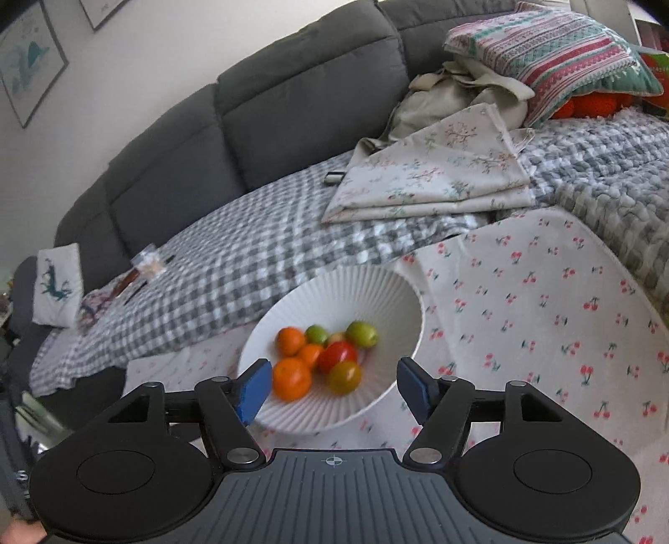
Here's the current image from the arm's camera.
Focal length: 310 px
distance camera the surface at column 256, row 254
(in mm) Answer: ~499 mm.
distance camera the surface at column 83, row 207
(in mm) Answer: ~1018 mm.
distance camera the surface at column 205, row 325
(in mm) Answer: ~487 mm.
